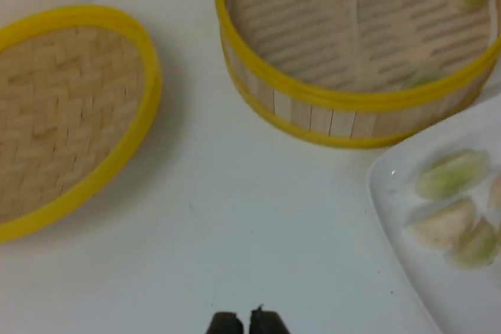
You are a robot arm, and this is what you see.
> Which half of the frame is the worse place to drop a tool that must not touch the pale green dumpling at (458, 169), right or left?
right
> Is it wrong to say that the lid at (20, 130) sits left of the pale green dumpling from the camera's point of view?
no
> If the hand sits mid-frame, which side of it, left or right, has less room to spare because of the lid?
left
